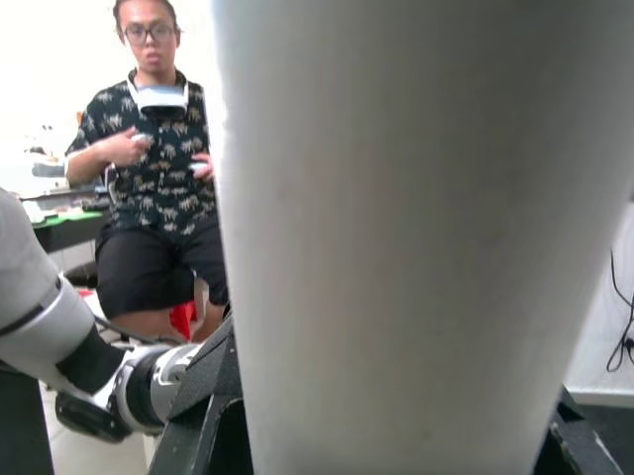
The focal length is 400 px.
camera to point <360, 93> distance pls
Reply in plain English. Estimated at 4.2 centimeters.
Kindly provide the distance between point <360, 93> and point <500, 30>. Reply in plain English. Around 1.5 centimeters, point to point.
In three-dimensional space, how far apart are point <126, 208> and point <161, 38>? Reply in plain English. About 52.3 centimeters.
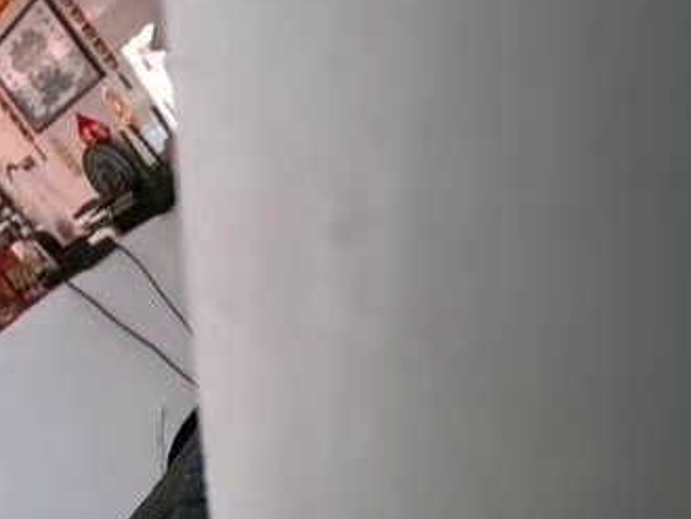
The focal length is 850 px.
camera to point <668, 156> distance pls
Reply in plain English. Estimated at 4.2 centimeters.
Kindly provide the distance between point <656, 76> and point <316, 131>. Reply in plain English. Around 1.8 centimeters, point to point.
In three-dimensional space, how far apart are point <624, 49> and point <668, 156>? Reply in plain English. About 0.6 centimeters.
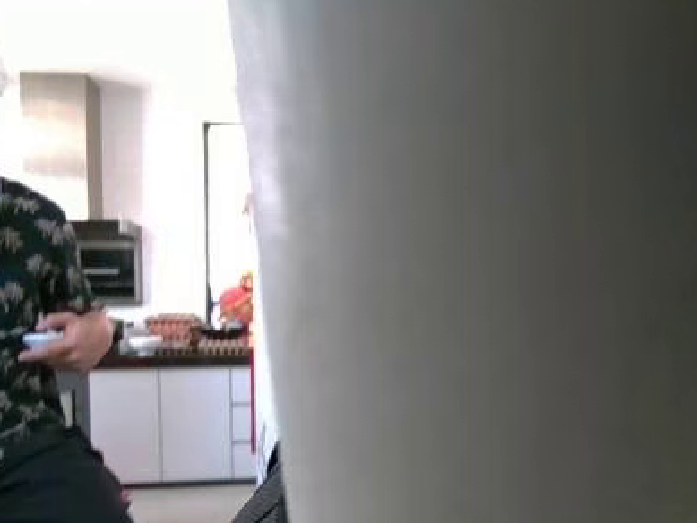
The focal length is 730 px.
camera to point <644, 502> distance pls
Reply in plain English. Estimated at 4.6 centimeters.
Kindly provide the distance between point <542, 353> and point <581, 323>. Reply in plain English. Around 0.3 centimeters, point to point.
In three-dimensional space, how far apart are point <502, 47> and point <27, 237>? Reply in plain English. About 154.3 centimeters.
